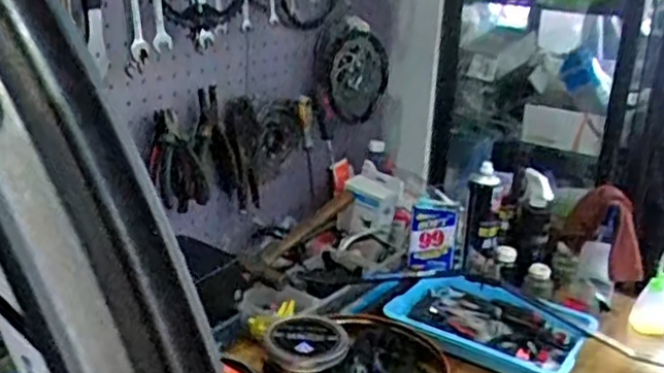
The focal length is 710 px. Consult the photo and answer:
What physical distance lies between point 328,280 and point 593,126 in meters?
0.674

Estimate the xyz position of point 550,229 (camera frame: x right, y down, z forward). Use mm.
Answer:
(453, 89, 1479)

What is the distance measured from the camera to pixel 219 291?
1175 millimetres

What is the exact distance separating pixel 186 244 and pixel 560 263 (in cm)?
77.7

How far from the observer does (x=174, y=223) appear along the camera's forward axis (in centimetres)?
117.6

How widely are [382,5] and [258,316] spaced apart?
2.024ft

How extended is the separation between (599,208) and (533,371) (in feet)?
1.324

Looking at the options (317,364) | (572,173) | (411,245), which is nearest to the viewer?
(317,364)

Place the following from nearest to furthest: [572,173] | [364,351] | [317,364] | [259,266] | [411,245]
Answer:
[317,364], [364,351], [259,266], [411,245], [572,173]

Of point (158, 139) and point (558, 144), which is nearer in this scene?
point (158, 139)

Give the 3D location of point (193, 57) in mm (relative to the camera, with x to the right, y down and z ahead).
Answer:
(-218, -203, 1120)

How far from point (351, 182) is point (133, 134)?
53.8cm

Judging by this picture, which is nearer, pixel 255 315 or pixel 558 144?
pixel 255 315

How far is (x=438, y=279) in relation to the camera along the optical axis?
51.10 inches

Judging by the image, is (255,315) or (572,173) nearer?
(255,315)

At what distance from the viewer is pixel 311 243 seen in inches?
55.29

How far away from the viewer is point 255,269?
1.257m

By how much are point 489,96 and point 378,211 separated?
0.333 metres

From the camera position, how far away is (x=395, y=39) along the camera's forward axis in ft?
4.586

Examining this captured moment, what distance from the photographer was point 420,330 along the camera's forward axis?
120.3cm

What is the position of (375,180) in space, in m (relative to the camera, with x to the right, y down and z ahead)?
(0.093, -0.012, 1.513)

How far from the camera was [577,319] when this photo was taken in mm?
1293

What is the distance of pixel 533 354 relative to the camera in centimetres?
119.8
